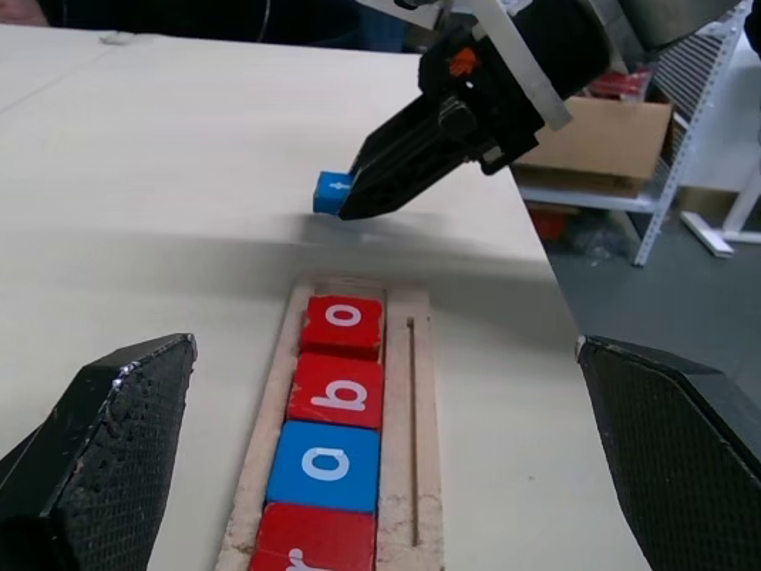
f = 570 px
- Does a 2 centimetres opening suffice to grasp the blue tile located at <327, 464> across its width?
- No
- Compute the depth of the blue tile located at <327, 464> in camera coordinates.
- From the viewpoint of this photo, the blue tile located at <327, 464> is 16.9 centimetres away.
